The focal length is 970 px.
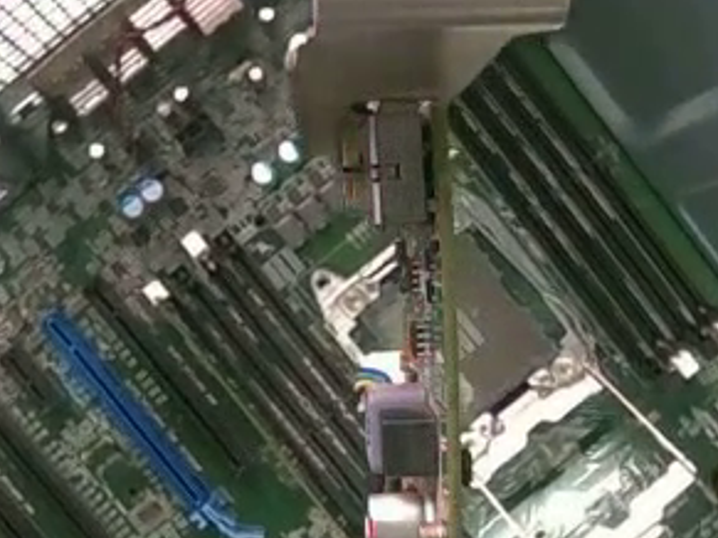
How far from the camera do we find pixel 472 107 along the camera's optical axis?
1.215 ft

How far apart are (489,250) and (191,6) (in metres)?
0.137

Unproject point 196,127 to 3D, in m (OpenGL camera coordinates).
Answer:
(-0.059, 0.051, -0.359)

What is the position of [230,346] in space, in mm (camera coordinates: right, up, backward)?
(-48, -29, -361)

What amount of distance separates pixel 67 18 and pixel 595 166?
0.633 feet

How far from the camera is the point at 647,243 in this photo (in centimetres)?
36.9

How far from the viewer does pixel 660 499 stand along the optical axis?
0.319 m

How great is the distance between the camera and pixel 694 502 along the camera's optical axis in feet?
1.209

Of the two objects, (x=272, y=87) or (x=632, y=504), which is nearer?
(x=632, y=504)

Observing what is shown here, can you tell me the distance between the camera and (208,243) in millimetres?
351

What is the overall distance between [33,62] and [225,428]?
0.474 feet

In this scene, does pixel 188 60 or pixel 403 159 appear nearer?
pixel 403 159

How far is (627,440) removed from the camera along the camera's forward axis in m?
0.368

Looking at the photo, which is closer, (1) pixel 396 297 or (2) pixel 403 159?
(2) pixel 403 159

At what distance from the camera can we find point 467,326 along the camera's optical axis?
1.205 ft

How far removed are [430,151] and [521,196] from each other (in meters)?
0.246

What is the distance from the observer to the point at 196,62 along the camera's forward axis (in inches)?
14.50

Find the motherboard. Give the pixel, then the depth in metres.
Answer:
[48, 289], 0.364 metres
